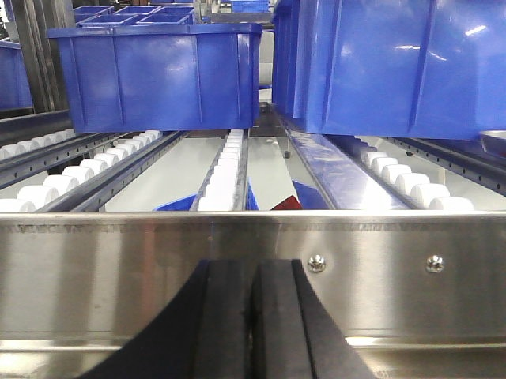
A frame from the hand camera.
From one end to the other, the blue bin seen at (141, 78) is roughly 32 centimeters.
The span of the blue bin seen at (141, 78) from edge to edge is 17 centimeters.
